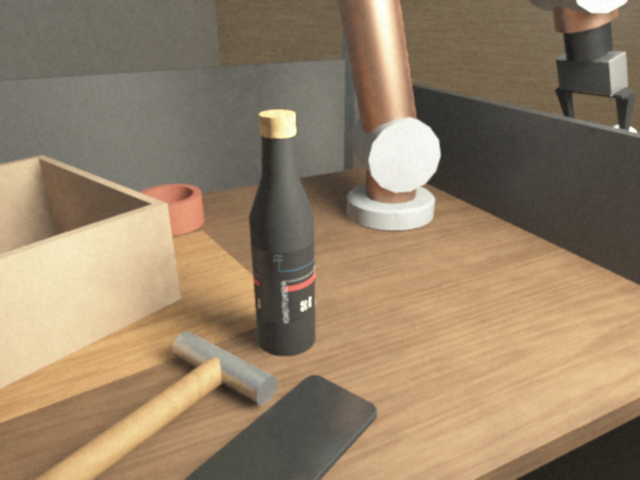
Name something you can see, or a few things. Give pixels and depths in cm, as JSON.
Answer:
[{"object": "hammer", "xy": [167, 407], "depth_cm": 40.7}]

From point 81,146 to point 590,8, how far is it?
0.901 meters

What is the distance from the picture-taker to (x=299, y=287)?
46.9 cm

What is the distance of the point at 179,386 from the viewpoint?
1.388 ft

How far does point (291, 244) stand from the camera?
447mm

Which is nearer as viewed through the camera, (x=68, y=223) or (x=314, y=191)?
(x=68, y=223)

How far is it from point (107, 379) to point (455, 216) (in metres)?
0.565

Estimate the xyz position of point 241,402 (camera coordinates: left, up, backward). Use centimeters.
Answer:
(6.9, -14.2, -44.2)

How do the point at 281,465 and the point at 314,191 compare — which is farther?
the point at 314,191

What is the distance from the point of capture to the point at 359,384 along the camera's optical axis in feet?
1.514

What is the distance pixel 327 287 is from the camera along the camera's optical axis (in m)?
0.617

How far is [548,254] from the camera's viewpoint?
0.692m

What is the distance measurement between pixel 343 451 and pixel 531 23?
3.665 metres

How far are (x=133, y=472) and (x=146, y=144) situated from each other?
804 millimetres

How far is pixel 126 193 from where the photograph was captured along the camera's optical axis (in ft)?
1.880

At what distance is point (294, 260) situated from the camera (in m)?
0.455

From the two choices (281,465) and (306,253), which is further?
(306,253)

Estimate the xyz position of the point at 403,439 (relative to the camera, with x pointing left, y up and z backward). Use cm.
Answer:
(-6.7, -15.9, -40.3)
